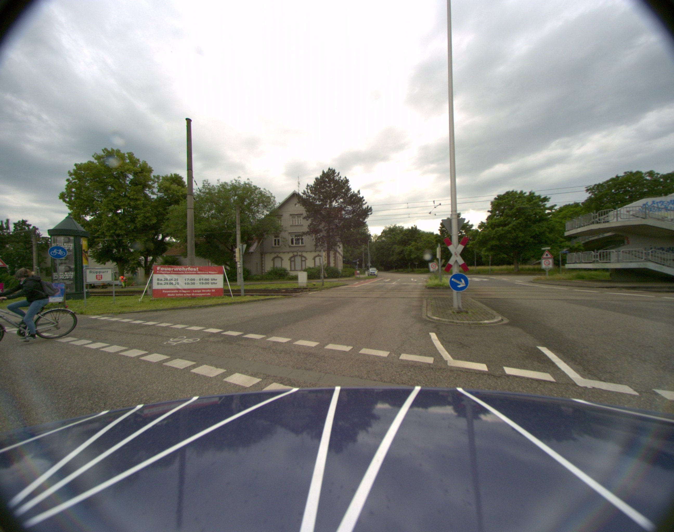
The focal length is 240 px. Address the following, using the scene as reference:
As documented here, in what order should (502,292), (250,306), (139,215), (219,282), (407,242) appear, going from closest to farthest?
(250,306) → (219,282) → (502,292) → (139,215) → (407,242)

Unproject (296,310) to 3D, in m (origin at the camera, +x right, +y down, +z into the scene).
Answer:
(-1.69, 1.72, 9.63)

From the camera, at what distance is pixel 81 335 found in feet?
20.4

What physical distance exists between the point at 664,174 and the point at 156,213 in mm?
78297

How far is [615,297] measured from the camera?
1170cm

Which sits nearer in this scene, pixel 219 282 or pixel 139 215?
pixel 219 282

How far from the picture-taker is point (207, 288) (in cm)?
1348

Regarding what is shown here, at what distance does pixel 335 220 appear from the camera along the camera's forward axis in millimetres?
37380

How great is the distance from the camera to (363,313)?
875 cm

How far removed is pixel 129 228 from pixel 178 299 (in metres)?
34.0

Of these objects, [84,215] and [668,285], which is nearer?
[668,285]

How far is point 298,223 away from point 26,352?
3706 cm

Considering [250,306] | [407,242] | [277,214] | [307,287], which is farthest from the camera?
[407,242]

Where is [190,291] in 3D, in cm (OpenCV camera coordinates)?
(-822, 126, 1321)

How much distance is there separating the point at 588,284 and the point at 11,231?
7740cm

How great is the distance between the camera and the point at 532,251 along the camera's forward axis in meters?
36.2

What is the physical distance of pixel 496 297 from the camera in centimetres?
1282

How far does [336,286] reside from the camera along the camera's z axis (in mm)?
21877

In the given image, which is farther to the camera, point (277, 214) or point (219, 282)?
point (277, 214)

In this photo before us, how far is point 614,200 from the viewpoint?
35504 millimetres

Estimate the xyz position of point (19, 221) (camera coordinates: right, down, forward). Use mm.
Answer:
(-55411, -8100, 41194)

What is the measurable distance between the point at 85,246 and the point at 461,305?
22.0 metres

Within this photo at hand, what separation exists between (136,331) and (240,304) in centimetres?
497
